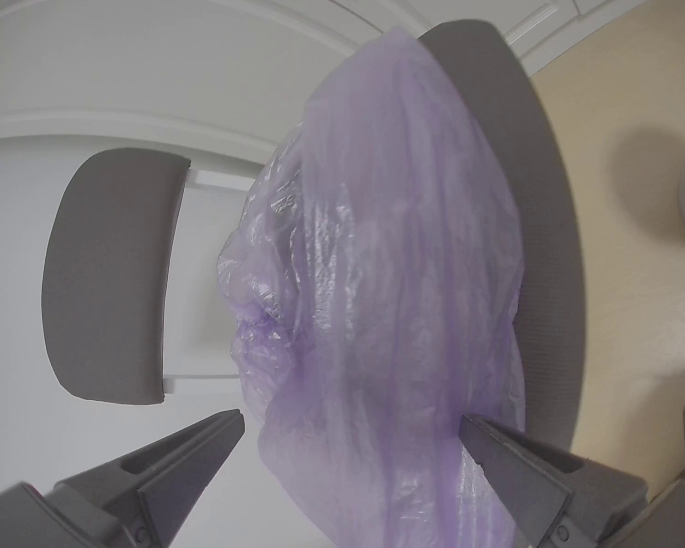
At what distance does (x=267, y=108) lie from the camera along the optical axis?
1.460 feet

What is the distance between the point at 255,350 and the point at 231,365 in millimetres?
386

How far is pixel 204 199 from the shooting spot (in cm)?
64.7

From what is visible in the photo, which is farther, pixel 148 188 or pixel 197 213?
pixel 197 213

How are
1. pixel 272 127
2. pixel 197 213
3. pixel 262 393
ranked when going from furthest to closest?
pixel 197 213 > pixel 272 127 > pixel 262 393

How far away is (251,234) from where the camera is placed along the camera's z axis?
0.23 meters

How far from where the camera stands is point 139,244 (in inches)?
10.90

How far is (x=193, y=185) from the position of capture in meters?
0.36

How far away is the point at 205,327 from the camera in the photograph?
1.760 feet

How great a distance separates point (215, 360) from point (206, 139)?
0.52 metres

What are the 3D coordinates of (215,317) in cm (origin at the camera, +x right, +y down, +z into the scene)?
(-32.1, 10.4, 55.8)

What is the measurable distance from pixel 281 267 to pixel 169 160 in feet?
0.96

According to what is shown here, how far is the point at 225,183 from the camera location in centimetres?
37.0

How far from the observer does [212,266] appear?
601 millimetres

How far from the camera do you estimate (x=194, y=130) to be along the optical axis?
439mm

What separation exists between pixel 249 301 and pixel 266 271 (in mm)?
39

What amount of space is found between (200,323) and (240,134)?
455 millimetres

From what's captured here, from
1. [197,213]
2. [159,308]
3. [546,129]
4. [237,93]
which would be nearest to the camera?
[546,129]

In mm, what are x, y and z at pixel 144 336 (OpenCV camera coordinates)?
(-270, 77, 262)

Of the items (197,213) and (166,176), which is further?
(197,213)

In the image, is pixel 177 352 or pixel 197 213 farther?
pixel 197 213

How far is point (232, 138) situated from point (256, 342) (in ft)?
1.58

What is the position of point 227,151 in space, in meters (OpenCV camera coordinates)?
(-0.270, -0.295, 0.511)
